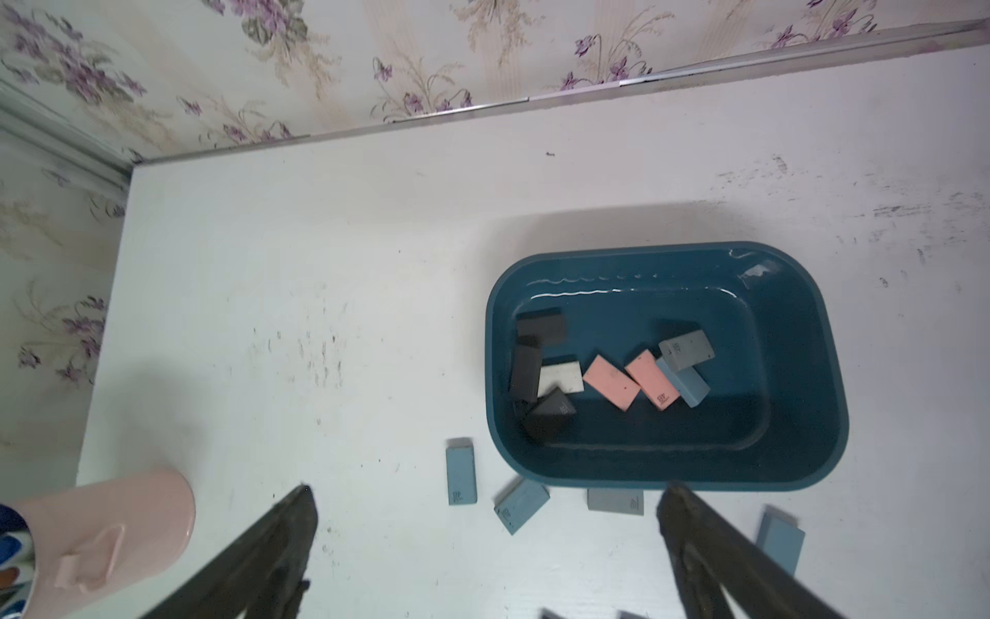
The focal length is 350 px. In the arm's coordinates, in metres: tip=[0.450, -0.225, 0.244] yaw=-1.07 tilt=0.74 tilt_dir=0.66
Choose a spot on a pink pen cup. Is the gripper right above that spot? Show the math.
Pink pen cup: at (111, 532)
Where the gripper would land: (524, 434)
Offset right in the image ≈ -0.326 m
Offset up in the image ≈ -0.069 m
Image right, in the arm's axes = (cos(yaw), sin(yaw)) = (cos(-1.07), sin(-1.07)) = (0.480, -0.877)
Image up, in the arm's axes = (-sin(yaw), cos(yaw)) = (0.877, 0.480)
Move = offset right * image right + offset up * image up = -0.326 * (0.480, -0.877) + (-0.069) * (0.877, 0.480) = (-0.217, 0.253) m
Target = tip + move = (0.450, -0.225) + (-0.217, 0.253) = (0.233, 0.028) m
Distance to move = sqrt((-0.217)^2 + 0.253^2) = 0.333 m
Lined up (within 0.02 m)? 0.333 >= 0.02, so no
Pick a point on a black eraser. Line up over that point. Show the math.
Black eraser: at (527, 359)
Where the gripper would land: (524, 434)
Offset right in the image ≈ 0.005 m
Offset up in the image ≈ 0.059 m
Image right, in the arm's axes = (cos(yaw), sin(yaw)) = (cos(-1.07), sin(-1.07)) = (0.480, -0.877)
Image up, in the arm's axes = (-sin(yaw), cos(yaw)) = (0.877, 0.480)
Move = offset right * image right + offset up * image up = 0.005 * (0.480, -0.877) + 0.059 * (0.877, 0.480) = (0.054, 0.024) m
Target = tip + move = (0.450, -0.225) + (0.054, 0.024) = (0.504, -0.201) m
Distance to move = sqrt(0.054^2 + 0.024^2) = 0.059 m
Lined up already (within 0.02 m)? 0.059 >= 0.02, so no
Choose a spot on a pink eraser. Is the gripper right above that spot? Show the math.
Pink eraser: at (603, 375)
Where the gripper would land: (524, 434)
Offset right in the image ≈ 0.071 m
Offset up in the image ≈ 0.047 m
Image right, in the arm's axes = (cos(yaw), sin(yaw)) = (cos(-1.07), sin(-1.07)) = (0.480, -0.877)
Image up, in the arm's axes = (-sin(yaw), cos(yaw)) = (0.877, 0.480)
Move = offset right * image right + offset up * image up = 0.071 * (0.480, -0.877) + 0.047 * (0.877, 0.480) = (0.075, -0.040) m
Target = tip + move = (0.450, -0.225) + (0.075, -0.040) = (0.525, -0.265) m
Distance to move = sqrt(0.075^2 + (-0.040)^2) = 0.085 m
Lined up (within 0.02 m)? 0.085 >= 0.02, so no
